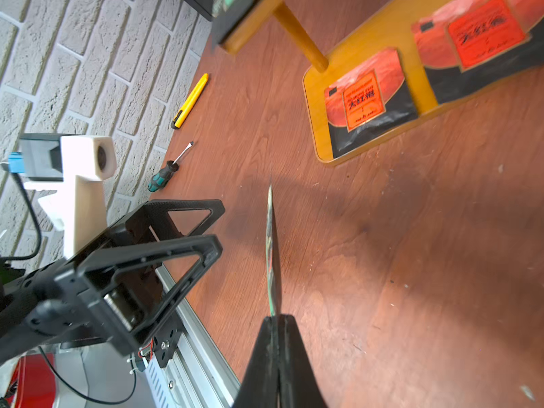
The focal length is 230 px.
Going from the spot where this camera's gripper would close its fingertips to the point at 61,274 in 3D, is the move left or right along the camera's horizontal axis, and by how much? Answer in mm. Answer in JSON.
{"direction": "left", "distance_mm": 143}

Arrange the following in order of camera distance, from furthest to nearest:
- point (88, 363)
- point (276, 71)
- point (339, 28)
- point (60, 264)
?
point (88, 363)
point (276, 71)
point (339, 28)
point (60, 264)

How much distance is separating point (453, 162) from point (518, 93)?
0.189 feet

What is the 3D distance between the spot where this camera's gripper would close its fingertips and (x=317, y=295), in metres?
0.14

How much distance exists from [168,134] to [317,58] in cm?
55.0

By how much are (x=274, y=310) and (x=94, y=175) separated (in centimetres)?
17.5

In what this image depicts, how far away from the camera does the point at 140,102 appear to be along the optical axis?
0.61 m

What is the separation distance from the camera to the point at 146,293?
0.567 feet

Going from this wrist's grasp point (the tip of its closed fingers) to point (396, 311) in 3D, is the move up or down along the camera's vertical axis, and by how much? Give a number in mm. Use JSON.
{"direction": "down", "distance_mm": 30}

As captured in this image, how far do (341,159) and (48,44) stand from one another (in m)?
0.64

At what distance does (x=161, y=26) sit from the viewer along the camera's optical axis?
0.60 m

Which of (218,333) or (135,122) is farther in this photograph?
(135,122)

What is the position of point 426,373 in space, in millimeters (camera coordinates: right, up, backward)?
(108, -110, -158)

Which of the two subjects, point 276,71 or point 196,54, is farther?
point 196,54

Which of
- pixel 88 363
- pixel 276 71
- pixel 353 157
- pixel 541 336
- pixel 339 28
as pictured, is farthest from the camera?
pixel 88 363

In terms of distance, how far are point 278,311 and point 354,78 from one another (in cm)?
23.0

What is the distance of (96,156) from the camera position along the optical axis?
180 mm

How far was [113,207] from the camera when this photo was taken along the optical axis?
641mm

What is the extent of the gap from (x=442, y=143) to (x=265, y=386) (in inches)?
8.05

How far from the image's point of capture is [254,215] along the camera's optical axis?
0.31 m

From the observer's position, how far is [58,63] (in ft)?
1.64

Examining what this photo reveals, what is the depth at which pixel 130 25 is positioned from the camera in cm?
55.7

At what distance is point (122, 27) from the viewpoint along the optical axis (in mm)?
548

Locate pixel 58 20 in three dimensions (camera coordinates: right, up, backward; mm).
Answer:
(-439, 353, -480)

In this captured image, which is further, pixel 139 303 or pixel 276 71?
pixel 276 71

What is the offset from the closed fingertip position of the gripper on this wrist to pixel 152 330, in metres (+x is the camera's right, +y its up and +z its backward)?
(-0.091, -0.037, -0.076)

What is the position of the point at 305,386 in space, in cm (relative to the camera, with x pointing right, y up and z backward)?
(0.9, -4.5, -6.1)
